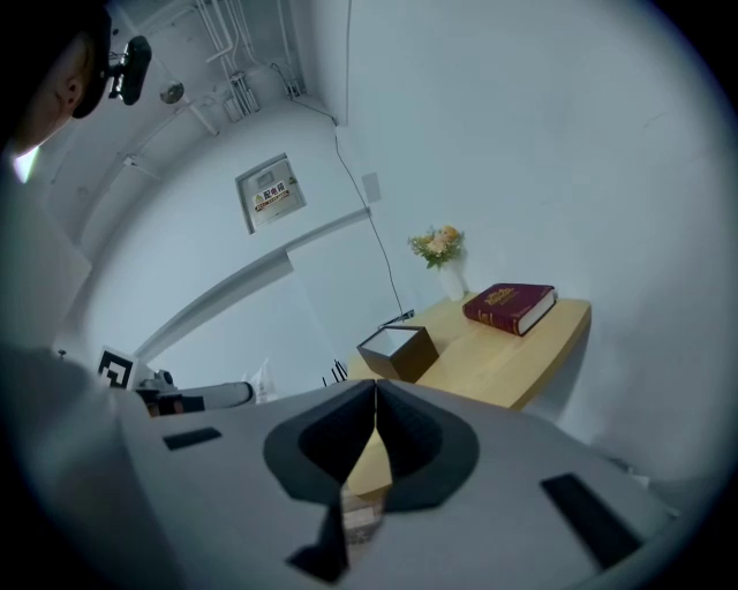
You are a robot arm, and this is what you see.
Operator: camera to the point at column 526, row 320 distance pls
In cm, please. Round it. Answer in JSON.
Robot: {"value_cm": 30}
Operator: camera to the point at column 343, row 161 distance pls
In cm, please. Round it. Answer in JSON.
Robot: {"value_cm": 111}
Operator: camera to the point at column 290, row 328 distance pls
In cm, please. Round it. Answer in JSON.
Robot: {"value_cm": 122}
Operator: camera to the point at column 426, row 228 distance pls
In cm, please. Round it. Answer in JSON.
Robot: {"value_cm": 81}
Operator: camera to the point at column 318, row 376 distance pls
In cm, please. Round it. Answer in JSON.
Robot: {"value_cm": 124}
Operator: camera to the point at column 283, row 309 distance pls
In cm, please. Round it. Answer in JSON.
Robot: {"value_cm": 121}
